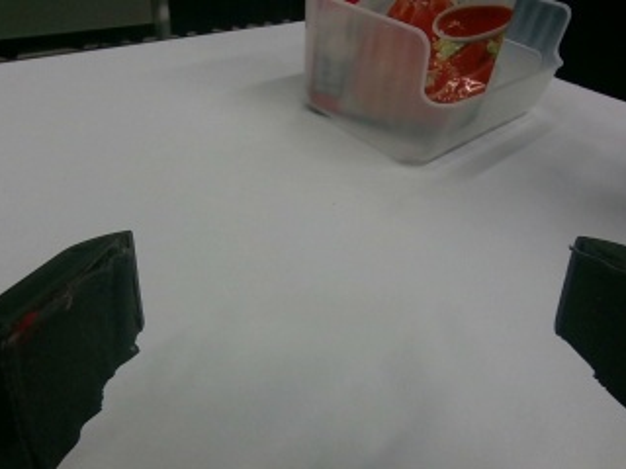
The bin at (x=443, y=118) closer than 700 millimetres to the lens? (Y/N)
Y
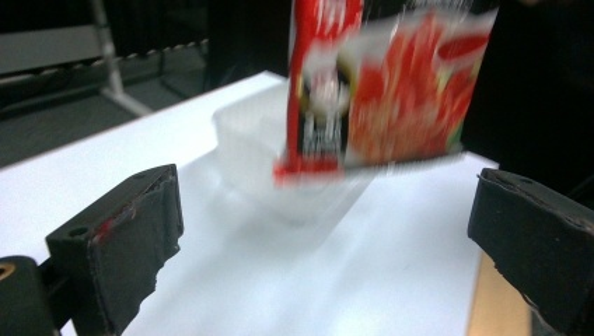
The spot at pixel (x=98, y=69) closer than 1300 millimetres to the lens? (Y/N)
N
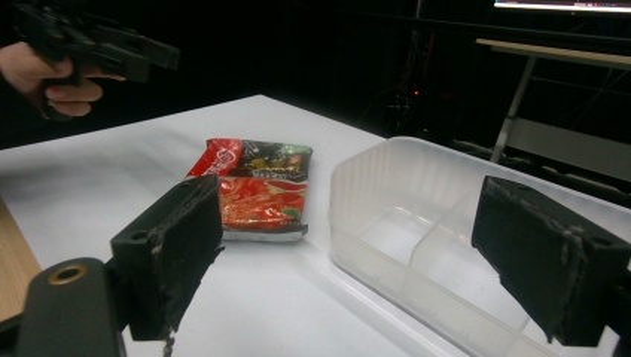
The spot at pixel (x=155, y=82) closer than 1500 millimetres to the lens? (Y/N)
Y
